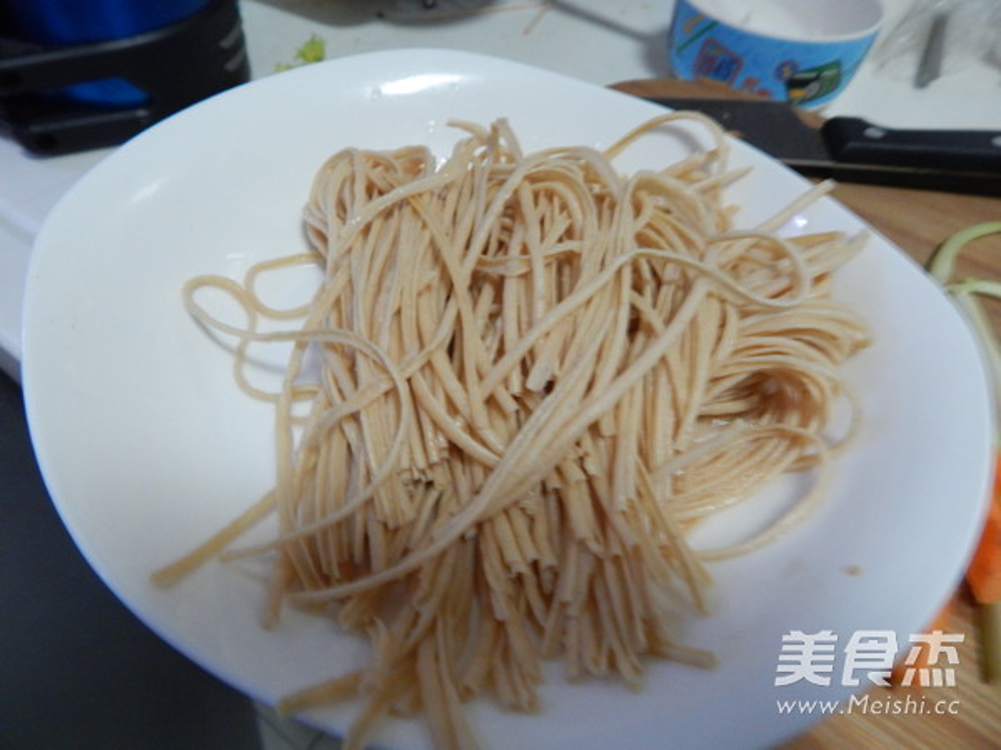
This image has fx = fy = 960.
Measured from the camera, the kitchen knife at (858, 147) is 576 millimetres away.
